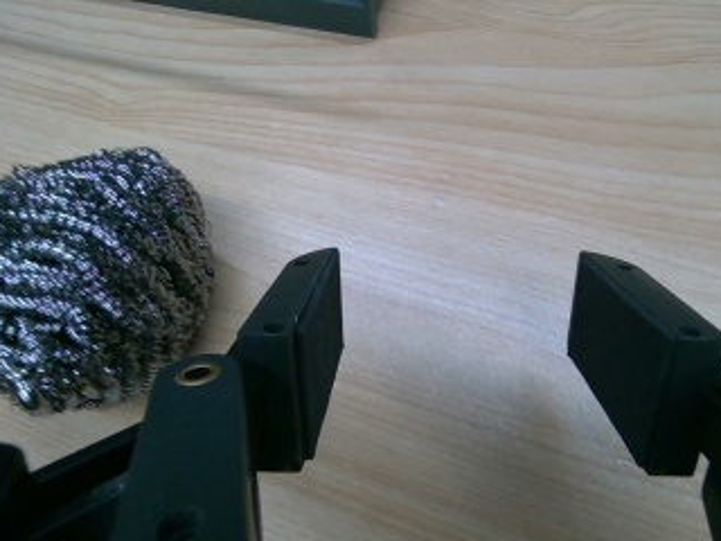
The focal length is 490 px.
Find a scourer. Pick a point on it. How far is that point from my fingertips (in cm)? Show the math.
Where the fingertips would meet: at (454, 307), depth ~ 11.2 cm
Scourer: at (77, 276), depth ~ 9.4 cm
Forward = object depth - fingertip depth = 9.4 - 11.2 = -1.8 cm
Right of the fingertips ~ -7.4 cm
Down from the fingertips ~ -0.7 cm
Distance = sqrt(forward**2 + right**2 + down**2) = sqrt((-1.8)**2 + (-7.4)**2 + (-0.7)**2) = 7.6 cm
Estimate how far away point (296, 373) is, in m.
0.074
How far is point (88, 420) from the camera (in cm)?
12.4
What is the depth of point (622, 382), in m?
0.083
